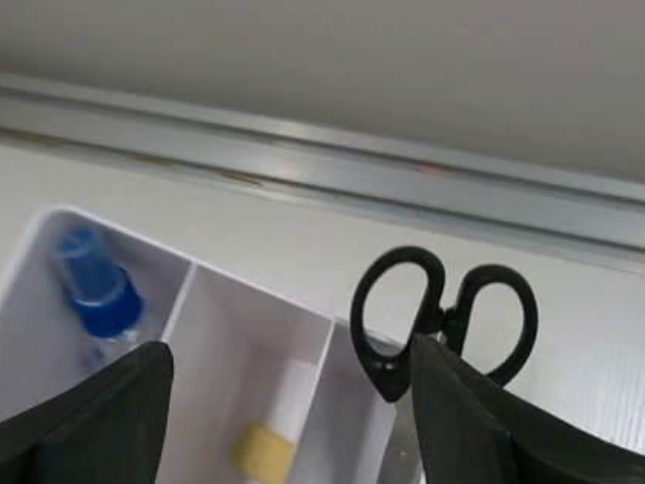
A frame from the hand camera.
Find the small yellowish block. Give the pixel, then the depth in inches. (x=264, y=452), 11 in
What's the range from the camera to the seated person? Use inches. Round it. no seated person in view
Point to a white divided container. (x=183, y=292)
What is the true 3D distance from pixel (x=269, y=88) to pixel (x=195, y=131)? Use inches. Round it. 2 in
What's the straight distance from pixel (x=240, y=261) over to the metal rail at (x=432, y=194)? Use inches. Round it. 5 in
